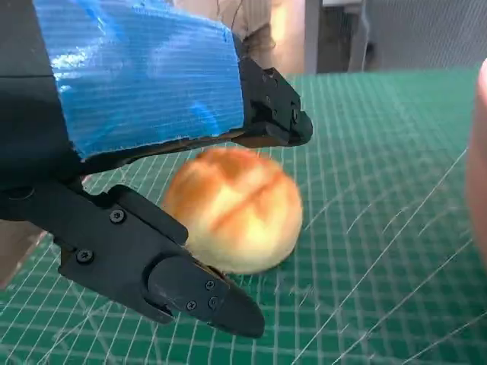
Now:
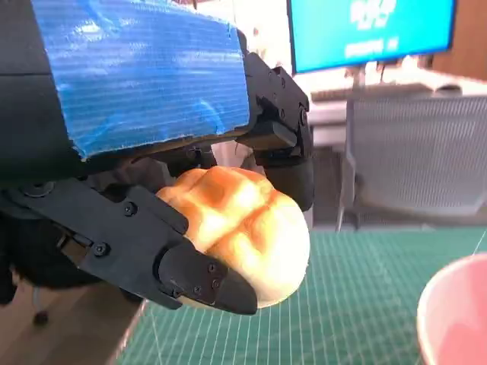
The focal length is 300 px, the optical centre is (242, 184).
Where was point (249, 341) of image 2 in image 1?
hidden
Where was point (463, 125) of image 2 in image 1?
out of view
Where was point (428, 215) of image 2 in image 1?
hidden
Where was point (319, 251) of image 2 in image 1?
[324, 92]
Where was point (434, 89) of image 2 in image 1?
out of view
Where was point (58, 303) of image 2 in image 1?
hidden
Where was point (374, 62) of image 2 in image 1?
out of view
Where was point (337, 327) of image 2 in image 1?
[341, 159]
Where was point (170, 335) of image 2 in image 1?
[143, 172]
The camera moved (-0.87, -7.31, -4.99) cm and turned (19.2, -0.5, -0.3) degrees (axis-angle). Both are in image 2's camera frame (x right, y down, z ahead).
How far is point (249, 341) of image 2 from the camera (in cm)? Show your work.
Same point in image 1: hidden, so can't triangulate
Depth by eye ≈ 26.5 cm
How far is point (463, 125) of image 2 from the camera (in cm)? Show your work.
Same point in image 1: out of view, so can't triangulate
Depth by eye ≈ 79.0 cm
